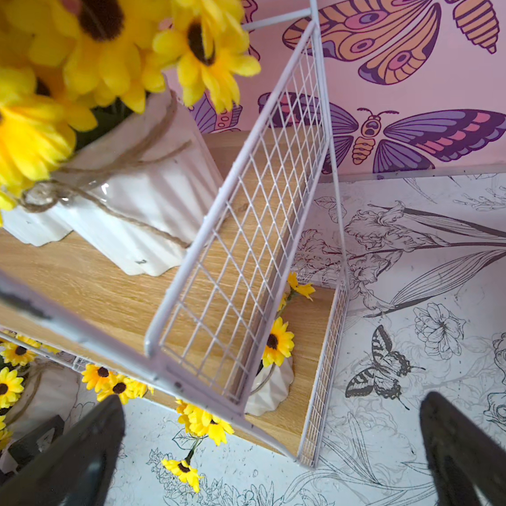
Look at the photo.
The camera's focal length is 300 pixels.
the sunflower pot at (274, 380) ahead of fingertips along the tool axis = 15.7 cm.
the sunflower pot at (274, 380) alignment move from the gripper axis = Right: 0.1 cm, then down: 17.3 cm.
